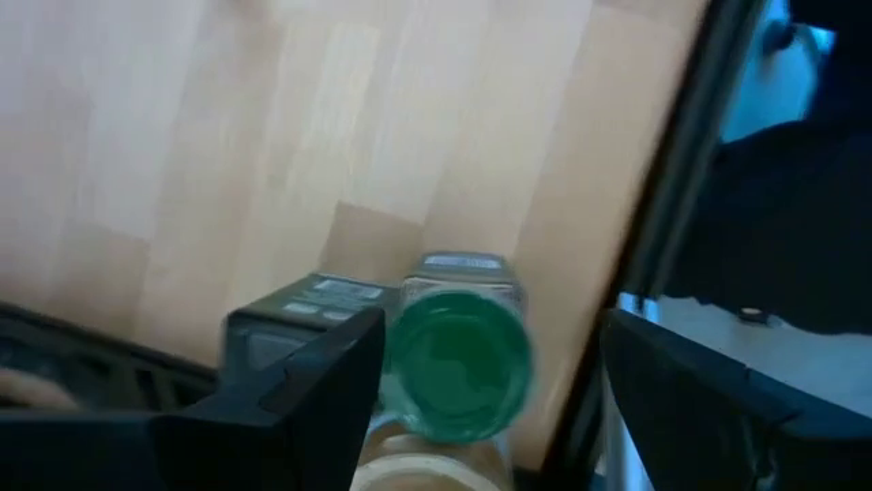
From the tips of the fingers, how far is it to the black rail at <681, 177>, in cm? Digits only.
16.2
